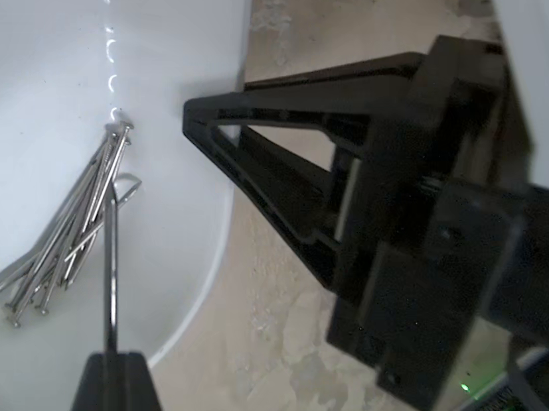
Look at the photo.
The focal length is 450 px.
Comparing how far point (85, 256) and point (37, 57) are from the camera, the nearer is point (37, 57).
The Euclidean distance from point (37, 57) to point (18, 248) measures 8.3 centimeters.
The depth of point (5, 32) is 15.4 centimeters.
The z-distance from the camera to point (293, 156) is 18.1 centimeters.
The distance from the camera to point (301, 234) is 17.0 centimeters.
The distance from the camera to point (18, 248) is 18.7 centimeters.
